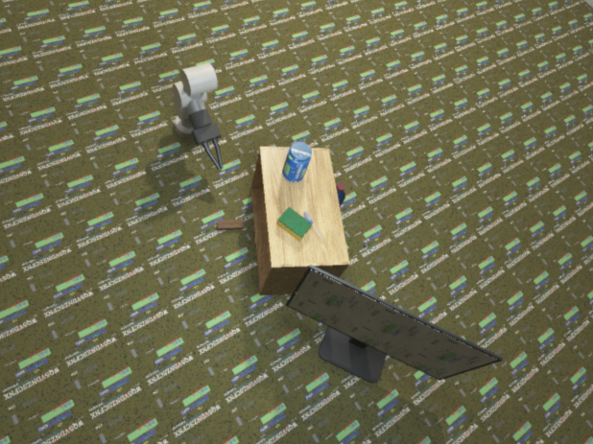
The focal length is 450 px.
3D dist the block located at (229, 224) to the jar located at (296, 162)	0.40 m
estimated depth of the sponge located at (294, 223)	1.35 m
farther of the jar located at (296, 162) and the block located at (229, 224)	the block
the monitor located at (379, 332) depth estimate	1.32 m
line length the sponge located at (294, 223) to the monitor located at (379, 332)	0.40 m
